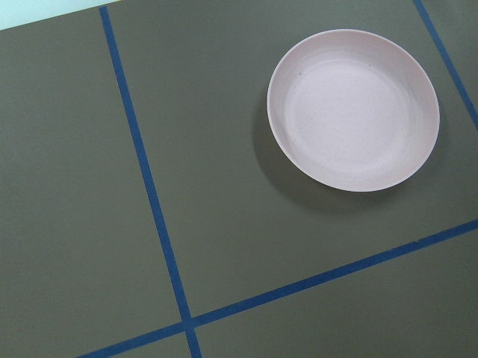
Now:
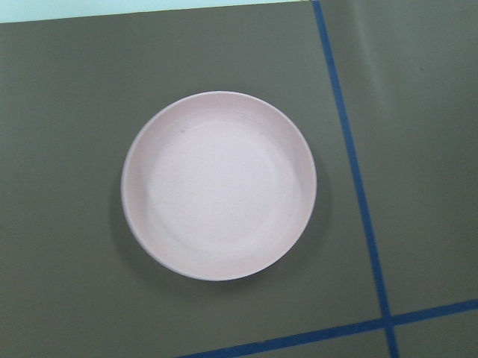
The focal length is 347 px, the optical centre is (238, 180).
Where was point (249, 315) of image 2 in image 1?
[398, 221]
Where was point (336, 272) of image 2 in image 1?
[465, 173]
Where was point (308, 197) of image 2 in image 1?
[429, 109]
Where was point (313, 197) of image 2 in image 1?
[434, 108]
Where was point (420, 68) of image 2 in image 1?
out of view
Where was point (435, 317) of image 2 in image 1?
out of view
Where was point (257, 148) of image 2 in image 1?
[369, 78]
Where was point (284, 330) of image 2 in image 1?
[433, 228]
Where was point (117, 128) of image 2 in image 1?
[241, 82]
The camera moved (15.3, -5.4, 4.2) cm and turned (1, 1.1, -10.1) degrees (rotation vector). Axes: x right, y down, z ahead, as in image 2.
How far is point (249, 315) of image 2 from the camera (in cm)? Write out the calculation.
Match in image 1: (398, 221)
Lens distortion: small
Corrected for the turn = (398, 221) rotated by (-1, -1.1, 10.1) degrees = (380, 253)
Parallax in x = 380 - 249 = 131 px
Pixels from centre = 380 - 238 = 142 px
Depth = (focal length × move right - pixels from centre × move ahead) / parallax = (347 × 15.3 - 142 × 4.2) / 131 = (5309.1 - 596.4) / 131 = 4712.7 / 131 = 36.0 cm
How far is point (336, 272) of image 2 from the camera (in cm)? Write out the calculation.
Match in image 1: (465, 173)
Lens distortion: small
Corrected for the turn = (465, 173) rotated by (-1, -1.1, 10.1) degrees = (453, 218)
Parallax in x = 453 - 336 = 117 px
Pixels from centre = 453 - 238 = 215 px
Depth = (focal length × move right - pixels from centre × move ahead) / parallax = (347 × 15.3 - 215 × 4.2) / 117 = (5309.1 - 903) / 117 = 4406.1 / 117 = 37.7 cm
